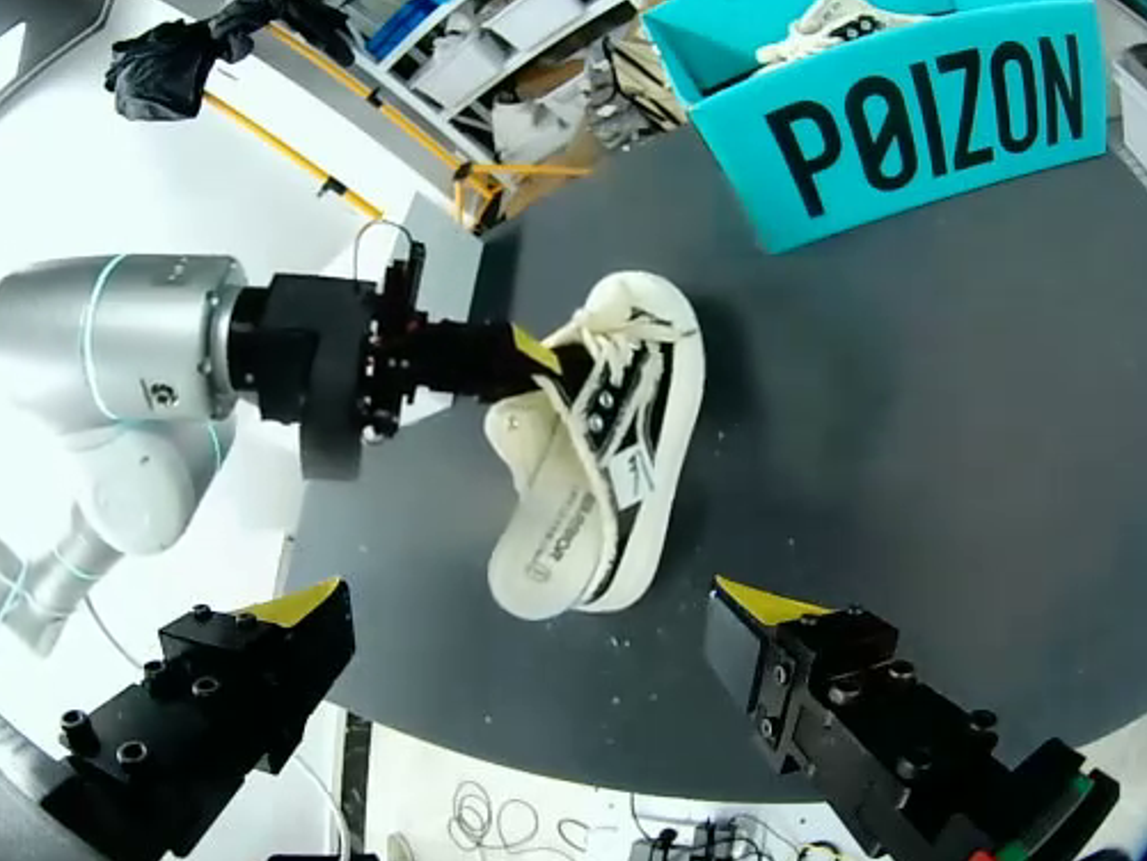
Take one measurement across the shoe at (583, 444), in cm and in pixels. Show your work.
True size ≈ 13.5 cm
Edge pixels: (485, 418), (678, 469)
Size in the image = √((678 − 485)² + (469 − 418)²) = 200 px
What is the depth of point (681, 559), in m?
0.307
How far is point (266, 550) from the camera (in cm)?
121.5
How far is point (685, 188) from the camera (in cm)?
46.1
